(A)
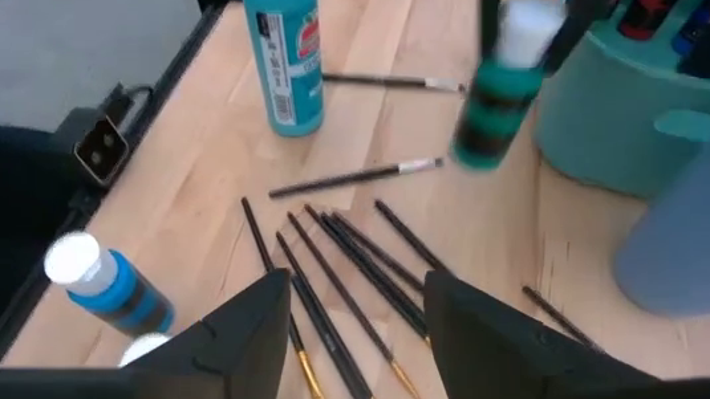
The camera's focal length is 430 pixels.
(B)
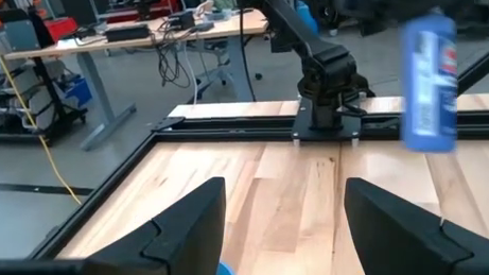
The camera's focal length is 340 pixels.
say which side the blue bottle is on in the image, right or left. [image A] Left.
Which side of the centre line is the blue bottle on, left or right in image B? Right.
